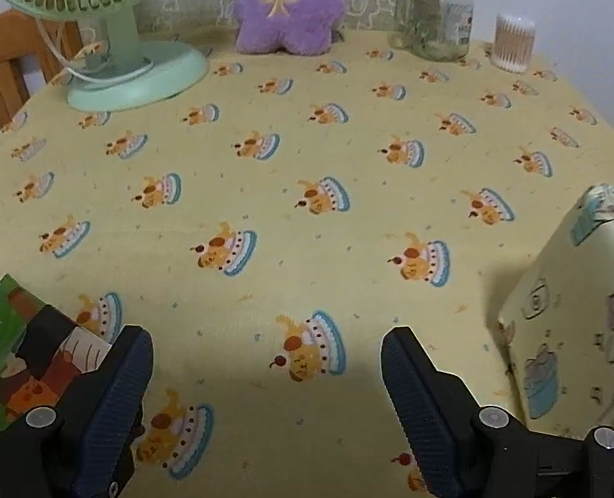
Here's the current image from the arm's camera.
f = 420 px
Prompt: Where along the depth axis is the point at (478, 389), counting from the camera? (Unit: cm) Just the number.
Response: 18.1

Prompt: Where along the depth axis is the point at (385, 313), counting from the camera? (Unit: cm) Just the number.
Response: 21.3

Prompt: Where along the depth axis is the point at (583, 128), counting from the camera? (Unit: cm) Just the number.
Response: 36.5

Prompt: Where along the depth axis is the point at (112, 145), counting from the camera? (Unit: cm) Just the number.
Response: 32.9

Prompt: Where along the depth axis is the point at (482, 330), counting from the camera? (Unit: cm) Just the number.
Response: 20.4

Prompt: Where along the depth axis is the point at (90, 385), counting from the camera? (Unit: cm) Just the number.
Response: 8.3

